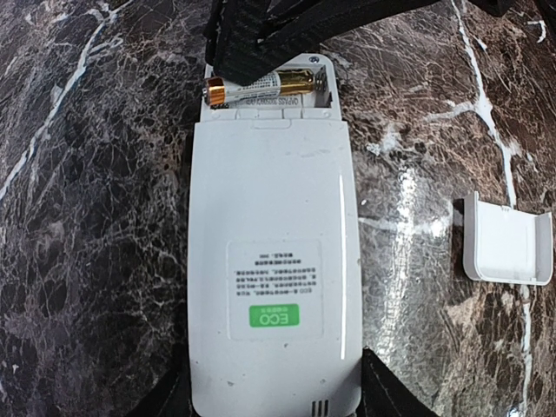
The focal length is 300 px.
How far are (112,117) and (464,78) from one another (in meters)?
0.180

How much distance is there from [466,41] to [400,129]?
3.74 inches

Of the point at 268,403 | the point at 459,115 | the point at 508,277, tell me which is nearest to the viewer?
the point at 268,403

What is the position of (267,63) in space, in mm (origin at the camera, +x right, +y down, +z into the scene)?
(-1, -47, 88)

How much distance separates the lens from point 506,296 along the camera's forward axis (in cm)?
10.2

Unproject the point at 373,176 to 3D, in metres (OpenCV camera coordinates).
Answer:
(0.041, -0.013, 0.113)

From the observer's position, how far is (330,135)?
98 mm

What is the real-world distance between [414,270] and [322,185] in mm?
52

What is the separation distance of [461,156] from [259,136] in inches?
3.70

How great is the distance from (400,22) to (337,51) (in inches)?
2.07

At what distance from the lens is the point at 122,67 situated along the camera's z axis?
125 millimetres

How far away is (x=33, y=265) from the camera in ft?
0.335

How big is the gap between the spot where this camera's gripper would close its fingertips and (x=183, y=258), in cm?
5.1

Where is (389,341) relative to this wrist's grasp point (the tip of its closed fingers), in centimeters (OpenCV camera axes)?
(4.3, -0.4, 0.7)

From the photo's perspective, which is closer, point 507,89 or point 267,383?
point 267,383

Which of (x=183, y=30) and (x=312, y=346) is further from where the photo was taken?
(x=183, y=30)

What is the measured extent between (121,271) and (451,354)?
0.137m

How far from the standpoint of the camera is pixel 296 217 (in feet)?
0.300

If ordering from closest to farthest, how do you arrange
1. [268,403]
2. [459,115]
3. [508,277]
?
[268,403] → [508,277] → [459,115]

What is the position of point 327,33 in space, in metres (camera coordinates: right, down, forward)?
(0.018, -0.056, 0.082)

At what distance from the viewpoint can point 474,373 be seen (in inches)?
3.74

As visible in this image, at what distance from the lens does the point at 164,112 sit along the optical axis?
119 millimetres

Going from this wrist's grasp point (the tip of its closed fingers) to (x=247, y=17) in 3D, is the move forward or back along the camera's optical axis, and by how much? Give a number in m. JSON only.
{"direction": "back", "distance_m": 0.023}

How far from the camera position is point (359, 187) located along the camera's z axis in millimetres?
112

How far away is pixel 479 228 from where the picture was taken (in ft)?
0.350

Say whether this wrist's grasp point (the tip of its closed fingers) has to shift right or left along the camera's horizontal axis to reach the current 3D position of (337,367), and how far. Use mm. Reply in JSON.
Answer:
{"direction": "right", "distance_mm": 18}

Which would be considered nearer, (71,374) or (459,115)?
(71,374)
